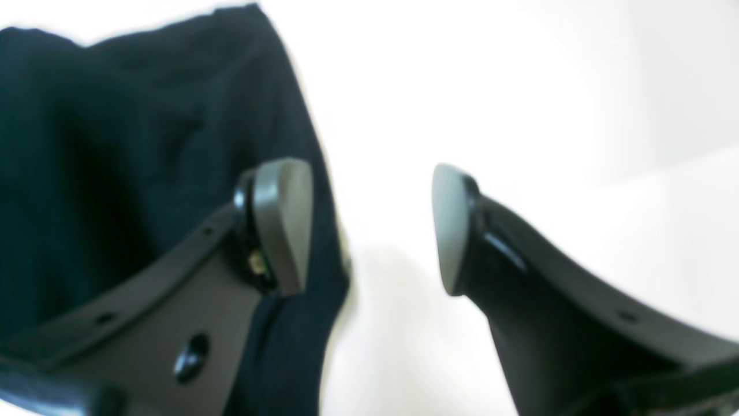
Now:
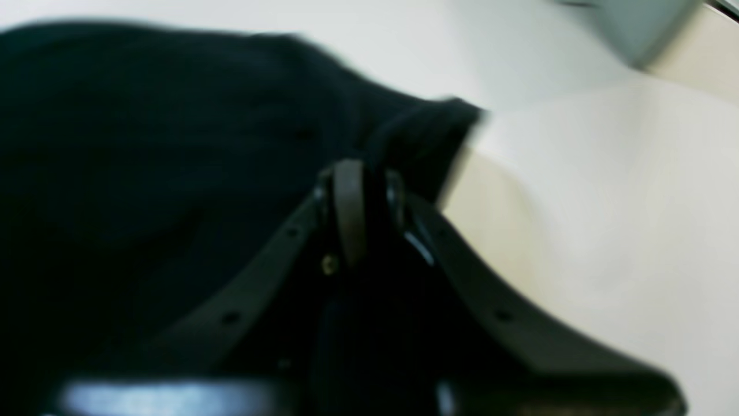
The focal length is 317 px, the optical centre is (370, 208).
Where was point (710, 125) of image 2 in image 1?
out of view
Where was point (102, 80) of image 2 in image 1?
[62, 157]
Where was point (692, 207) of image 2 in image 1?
out of view
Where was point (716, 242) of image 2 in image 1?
out of view
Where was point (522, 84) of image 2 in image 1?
[702, 121]
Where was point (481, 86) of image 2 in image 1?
[634, 128]
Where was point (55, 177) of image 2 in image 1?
[23, 327]
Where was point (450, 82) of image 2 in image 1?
[584, 122]
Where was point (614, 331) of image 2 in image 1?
out of view
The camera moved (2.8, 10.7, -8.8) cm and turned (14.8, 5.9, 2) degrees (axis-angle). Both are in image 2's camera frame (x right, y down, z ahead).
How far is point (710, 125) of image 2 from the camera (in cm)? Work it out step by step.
Same point in image 1: out of view, so can't triangulate
Depth by eye ≈ 29.9 cm
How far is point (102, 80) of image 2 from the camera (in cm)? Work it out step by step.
Same point in image 1: (62, 157)
Lens distortion: small
With the camera's turn undone = (62, 157) rotated by (-14.8, -5.9, -2) degrees = (-7, 251)
Shift in y = 251 - 80 = 171 px
Pixels from centre = 251 - 208 = 43 px
Depth = (focal length · move down - pixels from centre · move ahead) / shift = (317 · 10.7 - 43 · (-8.8)) / 171 = (3391.9 - (-378.4)) / 171 = 3770.3 / 171 = 22.0 cm
